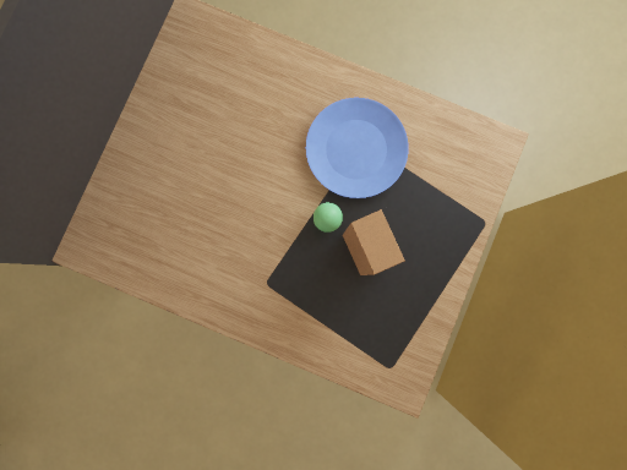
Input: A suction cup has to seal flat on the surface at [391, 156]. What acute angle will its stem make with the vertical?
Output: About 17°
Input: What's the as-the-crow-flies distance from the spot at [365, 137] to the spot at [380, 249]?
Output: About 14.8 in
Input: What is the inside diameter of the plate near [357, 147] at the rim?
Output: About 9.3 in
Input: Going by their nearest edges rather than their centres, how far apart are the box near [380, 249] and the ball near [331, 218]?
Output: About 0.7 in
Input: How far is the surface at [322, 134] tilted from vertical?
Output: About 71°
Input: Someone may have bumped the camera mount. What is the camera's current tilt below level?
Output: About 85°
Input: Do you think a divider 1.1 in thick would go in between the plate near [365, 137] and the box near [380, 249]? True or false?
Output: True
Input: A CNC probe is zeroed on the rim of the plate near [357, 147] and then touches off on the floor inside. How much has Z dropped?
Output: About 0.7 in
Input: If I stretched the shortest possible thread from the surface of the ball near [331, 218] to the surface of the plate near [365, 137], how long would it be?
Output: About 1.1 in
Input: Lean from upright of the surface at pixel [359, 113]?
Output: About 71°
